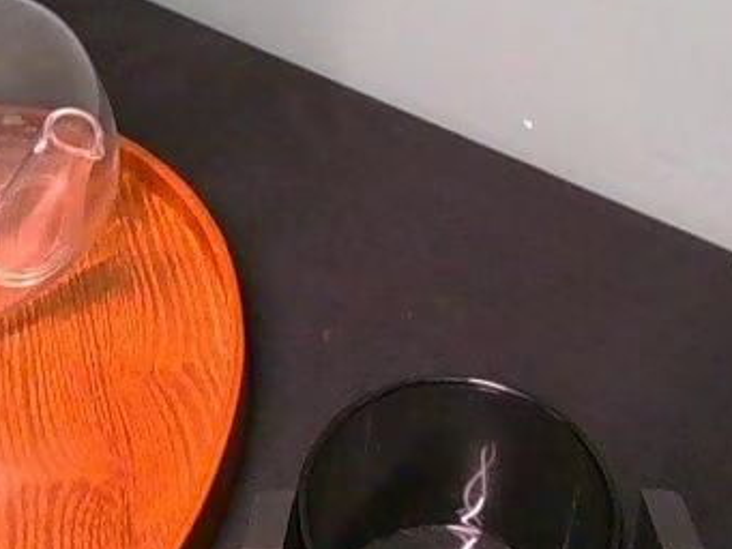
Which one is more in the foreground, the surface at x=121, y=80 or the surface at x=617, y=78?
[A] the surface at x=617, y=78 [B] the surface at x=121, y=80
A
Need to know if the surface at x=569, y=348 is further from the camera than the surface at x=104, y=52.
[A] Yes [B] No
B
Need depth of the surface at x=550, y=496 from the camera.
[A] 193 millimetres [B] 96 millimetres
A
